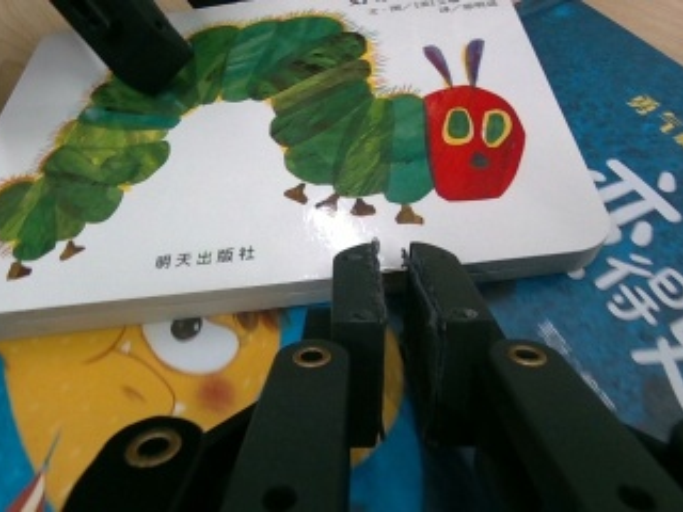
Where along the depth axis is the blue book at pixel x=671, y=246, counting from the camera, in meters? 0.110
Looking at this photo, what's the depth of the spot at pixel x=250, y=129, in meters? 0.129
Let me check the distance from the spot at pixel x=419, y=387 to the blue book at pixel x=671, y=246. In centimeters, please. 7.6
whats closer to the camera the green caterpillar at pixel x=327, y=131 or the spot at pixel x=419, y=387 spot at pixel x=419, y=387
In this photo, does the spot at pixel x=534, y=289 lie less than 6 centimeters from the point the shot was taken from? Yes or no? no
